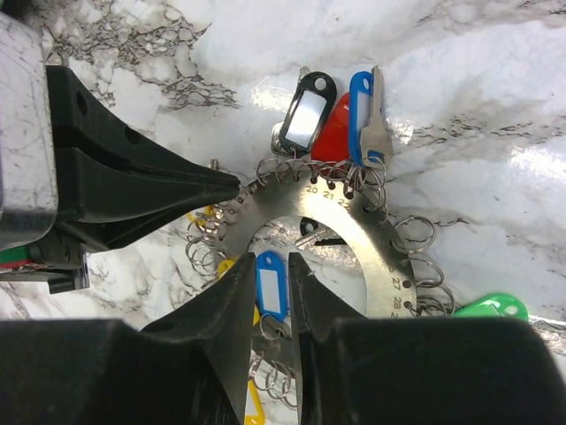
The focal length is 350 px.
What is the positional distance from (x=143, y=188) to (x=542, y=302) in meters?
0.19

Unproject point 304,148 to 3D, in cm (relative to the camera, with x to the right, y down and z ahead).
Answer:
(1.1, -3.9, 20.3)

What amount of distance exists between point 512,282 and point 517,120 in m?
0.08

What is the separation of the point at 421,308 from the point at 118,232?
0.537 ft

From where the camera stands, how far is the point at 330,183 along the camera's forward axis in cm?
19.4

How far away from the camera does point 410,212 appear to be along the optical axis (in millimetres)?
186

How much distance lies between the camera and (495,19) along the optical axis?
15.6 cm

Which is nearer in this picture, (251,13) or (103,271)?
(251,13)

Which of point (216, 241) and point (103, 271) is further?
point (103, 271)

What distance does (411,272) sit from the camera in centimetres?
18.5

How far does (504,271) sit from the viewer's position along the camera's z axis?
0.556 feet

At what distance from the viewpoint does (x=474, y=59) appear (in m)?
0.16

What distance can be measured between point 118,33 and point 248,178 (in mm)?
161

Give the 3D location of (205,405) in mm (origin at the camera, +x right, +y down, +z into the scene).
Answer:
(-16, 39, 71)

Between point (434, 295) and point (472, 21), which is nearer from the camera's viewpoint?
point (472, 21)

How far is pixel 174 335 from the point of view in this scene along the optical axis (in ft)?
0.22

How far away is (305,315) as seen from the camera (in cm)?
8.6

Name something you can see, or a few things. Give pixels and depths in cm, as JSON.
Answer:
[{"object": "blue tag", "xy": [270, 287], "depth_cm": 23.2}, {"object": "green tag", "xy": [491, 308], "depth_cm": 17.2}]
